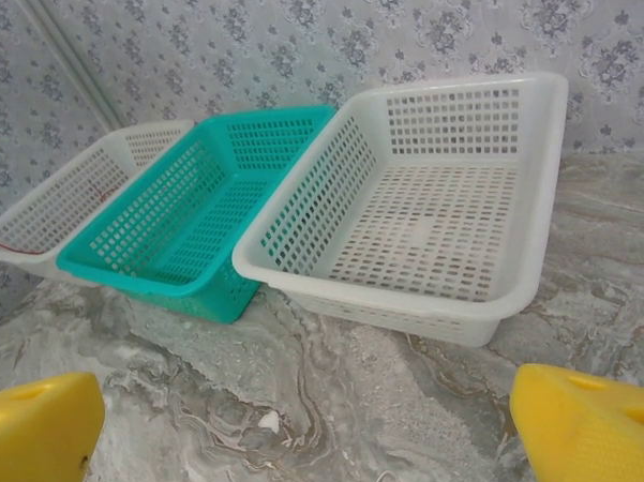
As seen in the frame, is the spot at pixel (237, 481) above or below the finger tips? The spot at pixel (237, 481) appears below the finger tips in the frame.
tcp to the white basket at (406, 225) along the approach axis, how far Looking down the gripper's axis, the fingertips are behind the white basket at (406, 225) by 0.387 m.
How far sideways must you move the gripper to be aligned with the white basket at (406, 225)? The left/right displacement of the white basket at (406, 225) relative to the tool tip is 0.125 m right.
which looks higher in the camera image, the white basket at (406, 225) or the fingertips The white basket at (406, 225) is higher in the camera image.
